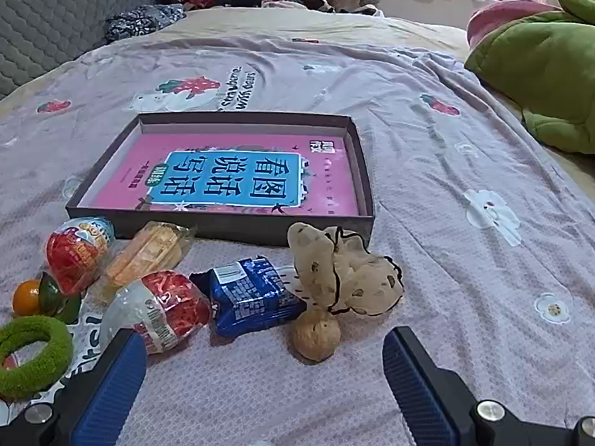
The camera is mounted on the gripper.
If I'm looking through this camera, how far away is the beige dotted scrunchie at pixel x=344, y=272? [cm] 24.2 cm.
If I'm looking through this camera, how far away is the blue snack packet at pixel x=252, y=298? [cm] 26.3 cm.
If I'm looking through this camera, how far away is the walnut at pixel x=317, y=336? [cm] 24.5 cm.
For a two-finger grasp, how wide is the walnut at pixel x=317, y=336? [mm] 35 mm.
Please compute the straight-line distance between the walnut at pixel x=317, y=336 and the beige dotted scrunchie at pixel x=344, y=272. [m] 0.045 m.
